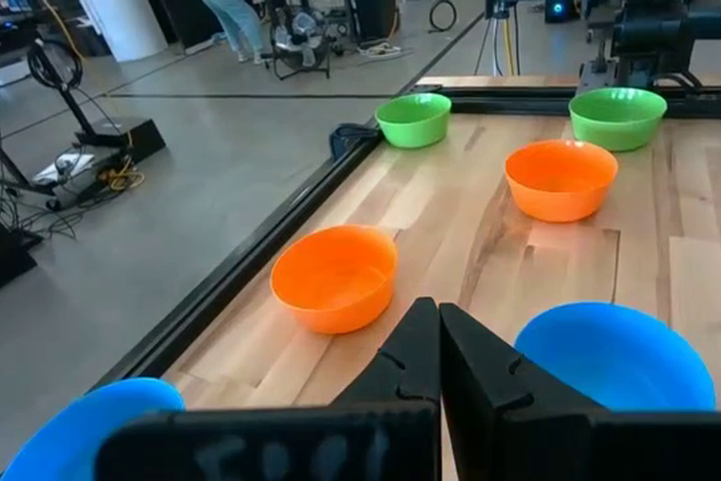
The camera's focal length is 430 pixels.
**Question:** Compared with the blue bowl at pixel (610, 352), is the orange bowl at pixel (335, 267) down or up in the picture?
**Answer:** up

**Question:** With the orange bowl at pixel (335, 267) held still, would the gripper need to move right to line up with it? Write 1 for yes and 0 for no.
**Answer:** 0

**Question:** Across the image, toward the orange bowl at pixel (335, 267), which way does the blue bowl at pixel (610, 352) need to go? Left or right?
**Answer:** left

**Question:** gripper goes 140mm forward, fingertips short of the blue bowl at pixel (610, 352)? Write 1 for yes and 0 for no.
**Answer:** 1

